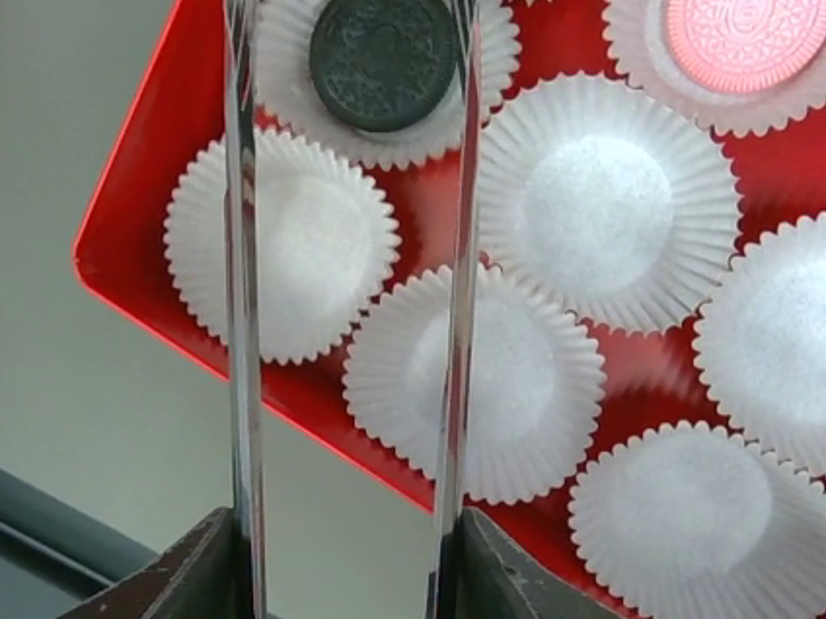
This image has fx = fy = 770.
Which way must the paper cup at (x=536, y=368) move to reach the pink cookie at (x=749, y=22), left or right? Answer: right
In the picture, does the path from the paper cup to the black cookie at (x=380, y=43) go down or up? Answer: up
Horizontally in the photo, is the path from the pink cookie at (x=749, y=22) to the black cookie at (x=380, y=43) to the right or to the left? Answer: left
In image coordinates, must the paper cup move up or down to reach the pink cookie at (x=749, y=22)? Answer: up
